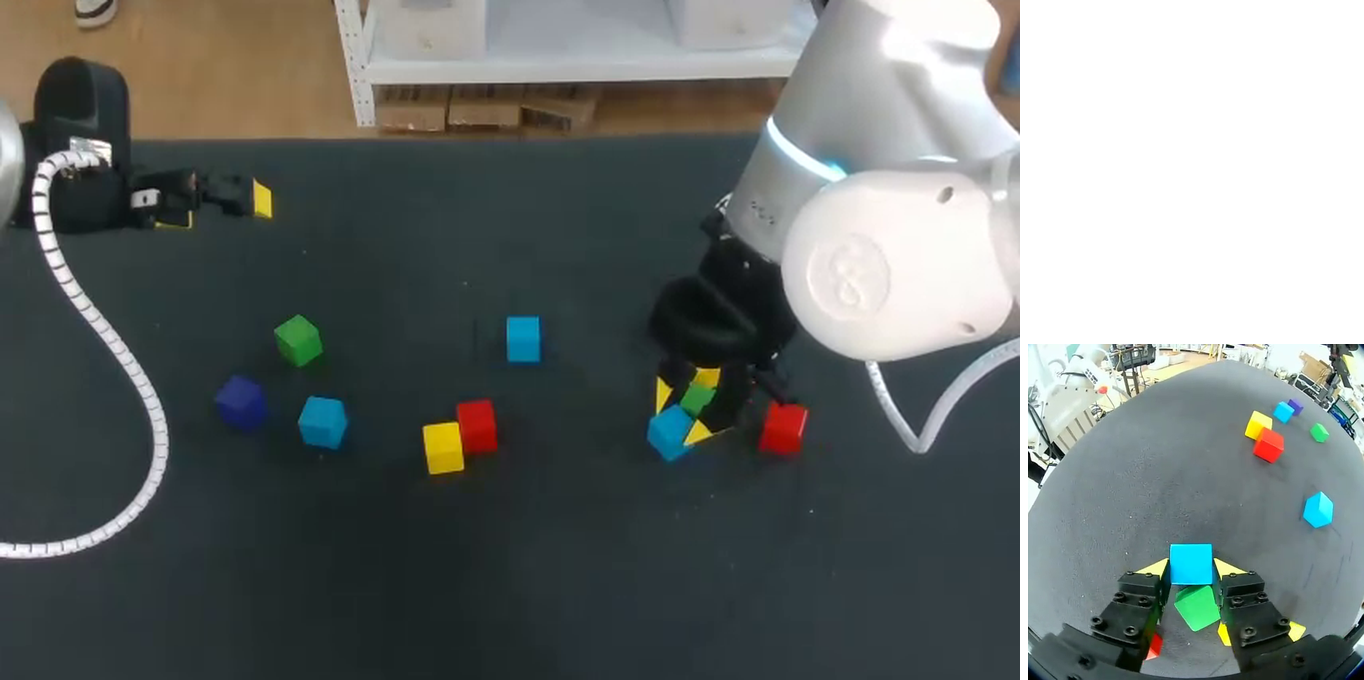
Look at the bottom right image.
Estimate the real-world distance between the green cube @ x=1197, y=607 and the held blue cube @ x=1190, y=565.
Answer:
about 3.2 cm
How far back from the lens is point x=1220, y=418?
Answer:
about 18.5 cm
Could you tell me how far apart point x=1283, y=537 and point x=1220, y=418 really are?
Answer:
about 18.2 cm
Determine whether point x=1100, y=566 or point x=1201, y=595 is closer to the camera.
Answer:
point x=1201, y=595
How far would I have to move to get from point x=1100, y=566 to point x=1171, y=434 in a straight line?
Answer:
about 17.3 cm
